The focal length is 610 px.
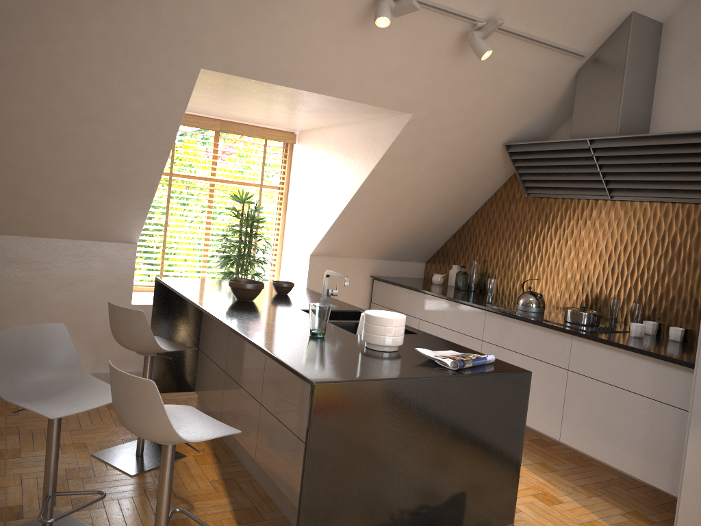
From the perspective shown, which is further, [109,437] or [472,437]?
[109,437]

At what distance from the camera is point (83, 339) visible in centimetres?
446

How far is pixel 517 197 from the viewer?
16.2 feet

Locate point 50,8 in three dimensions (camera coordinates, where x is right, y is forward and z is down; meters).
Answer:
(-1.43, 2.88, -1.09)

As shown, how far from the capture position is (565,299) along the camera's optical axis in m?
4.44

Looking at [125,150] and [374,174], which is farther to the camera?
[374,174]

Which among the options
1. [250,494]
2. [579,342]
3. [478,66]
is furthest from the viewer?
[478,66]

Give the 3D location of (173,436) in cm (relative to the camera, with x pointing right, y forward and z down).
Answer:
(-59, 203, 67)

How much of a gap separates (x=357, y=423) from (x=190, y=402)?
2.65 m

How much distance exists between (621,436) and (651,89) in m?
2.19

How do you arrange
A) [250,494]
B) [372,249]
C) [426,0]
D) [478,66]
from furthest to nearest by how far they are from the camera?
[372,249], [478,66], [426,0], [250,494]

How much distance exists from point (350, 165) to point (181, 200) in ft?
5.19

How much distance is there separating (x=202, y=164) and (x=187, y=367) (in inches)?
75.4

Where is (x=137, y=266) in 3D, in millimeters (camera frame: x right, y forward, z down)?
(-1803, 5144, 251)

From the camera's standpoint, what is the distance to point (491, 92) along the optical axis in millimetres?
4098

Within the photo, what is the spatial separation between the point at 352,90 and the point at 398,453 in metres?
2.34

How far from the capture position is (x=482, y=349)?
4293mm

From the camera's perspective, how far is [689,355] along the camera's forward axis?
10.4ft

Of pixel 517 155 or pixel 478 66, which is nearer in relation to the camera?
pixel 478 66

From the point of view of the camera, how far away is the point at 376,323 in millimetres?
2531

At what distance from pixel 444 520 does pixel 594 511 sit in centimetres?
148

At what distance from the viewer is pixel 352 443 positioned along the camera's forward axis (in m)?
2.07

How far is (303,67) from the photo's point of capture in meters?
3.54
